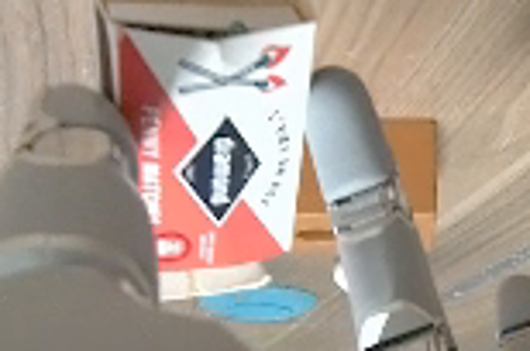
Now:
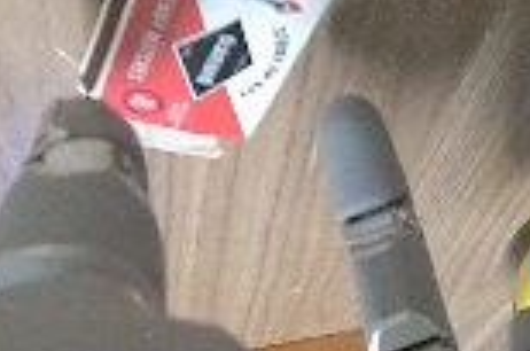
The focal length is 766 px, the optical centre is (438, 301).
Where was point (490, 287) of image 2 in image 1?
out of view
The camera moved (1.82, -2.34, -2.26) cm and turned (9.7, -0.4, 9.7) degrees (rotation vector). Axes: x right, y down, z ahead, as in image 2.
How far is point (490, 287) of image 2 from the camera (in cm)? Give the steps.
In image 1: out of view, so can't triangulate
Depth by eye ≈ 32.8 cm
